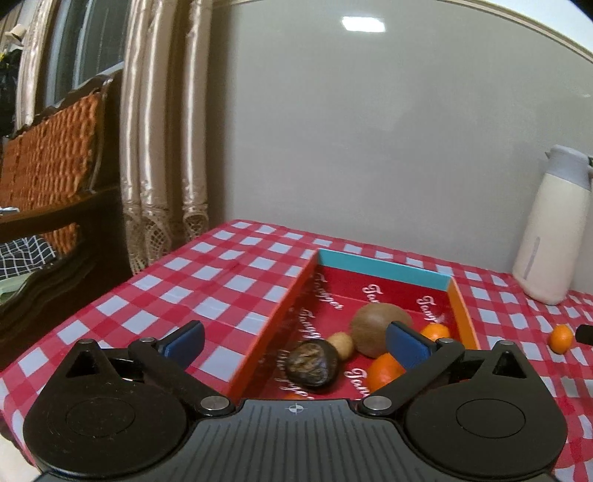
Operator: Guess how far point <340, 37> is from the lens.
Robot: 16.3 inches
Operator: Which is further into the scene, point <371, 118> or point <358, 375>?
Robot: point <371, 118>
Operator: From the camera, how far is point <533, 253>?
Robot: 13.2 inches
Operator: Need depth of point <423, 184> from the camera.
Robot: 18.7 inches
